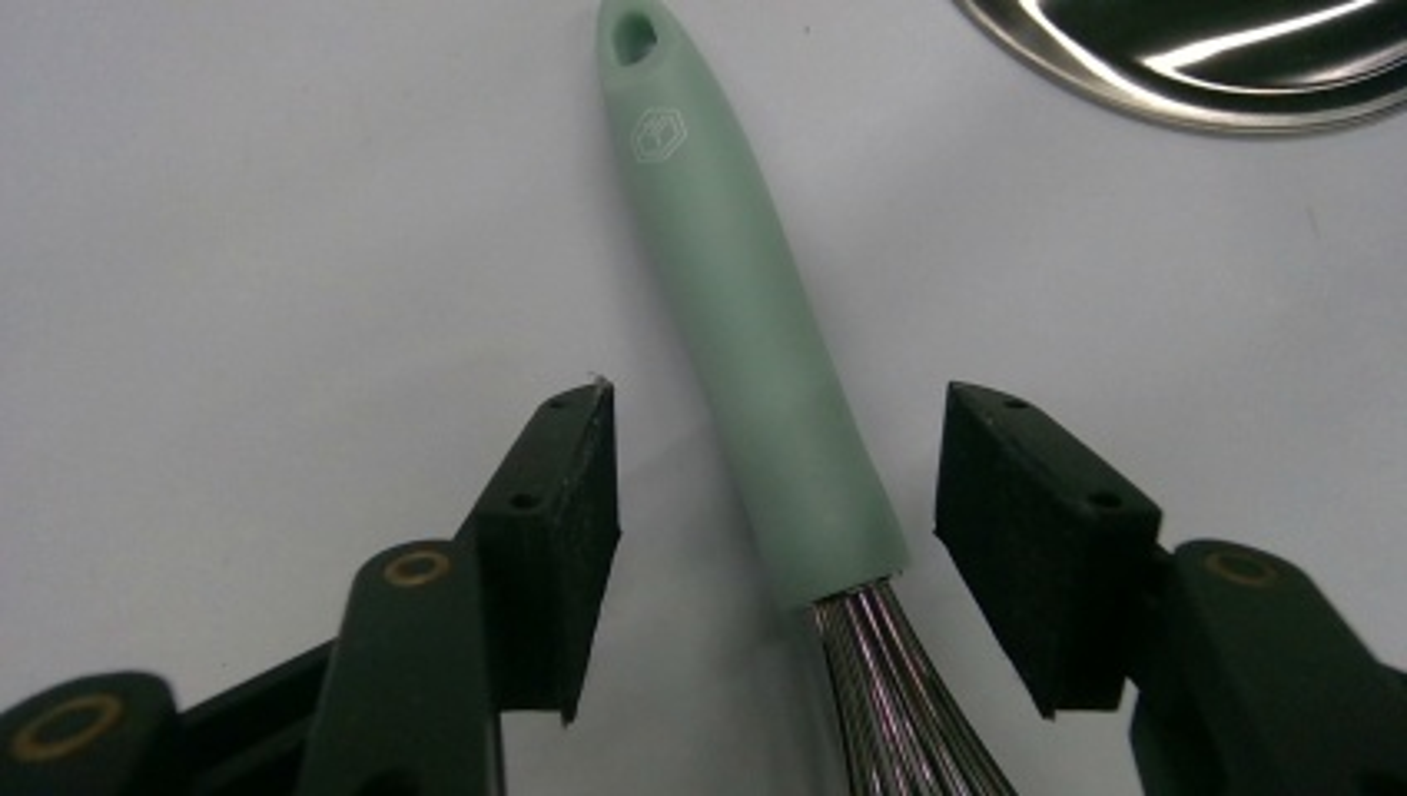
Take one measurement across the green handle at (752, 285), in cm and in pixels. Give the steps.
Real size ≈ 2.2 cm
Edges: (677, 315), (795, 269)
Size in the image = √((795 - 677)² + (315 - 269)²) = 127 px
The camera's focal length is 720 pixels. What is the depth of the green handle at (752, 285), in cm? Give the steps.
Distance = focal length · real size / size in the image = 720 · 2.2 / 127 = 12.5 cm
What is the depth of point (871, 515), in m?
0.109
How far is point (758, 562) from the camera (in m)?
0.134
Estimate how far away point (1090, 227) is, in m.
0.148
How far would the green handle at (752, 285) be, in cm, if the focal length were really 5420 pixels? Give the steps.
Distance = focal length · real size / size in the image = 5420 · 2.2 / 127 = 93.9 cm
